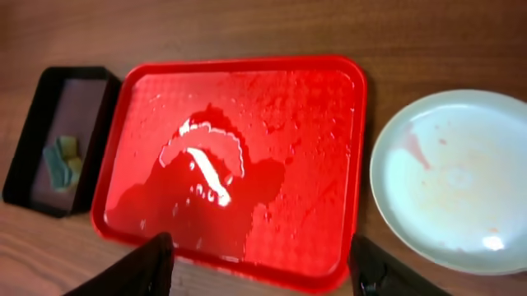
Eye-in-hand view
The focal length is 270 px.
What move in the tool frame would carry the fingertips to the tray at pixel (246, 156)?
2.2 centimeters left, 9.9 centimeters down, 26.8 centimeters forward.
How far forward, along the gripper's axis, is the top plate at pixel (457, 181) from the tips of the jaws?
17.5 centimeters.
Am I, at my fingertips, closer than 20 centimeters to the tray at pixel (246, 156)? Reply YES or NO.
NO.
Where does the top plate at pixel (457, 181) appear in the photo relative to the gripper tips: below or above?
Above.
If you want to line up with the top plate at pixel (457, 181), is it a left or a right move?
Right.
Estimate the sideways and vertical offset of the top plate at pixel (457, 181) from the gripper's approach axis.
21.1 centimeters right, 8.2 centimeters down.
